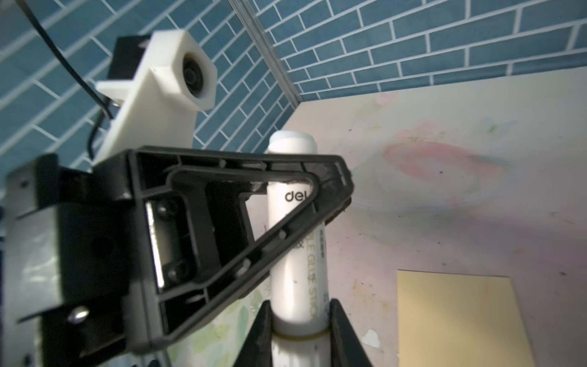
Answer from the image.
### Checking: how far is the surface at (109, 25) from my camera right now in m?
Roughly 0.427 meters.

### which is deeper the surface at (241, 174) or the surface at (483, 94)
The more distant is the surface at (483, 94).

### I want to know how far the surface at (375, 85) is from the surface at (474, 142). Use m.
The distance is about 0.305 meters.

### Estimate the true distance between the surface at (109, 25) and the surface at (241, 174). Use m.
They're about 0.597 meters apart.

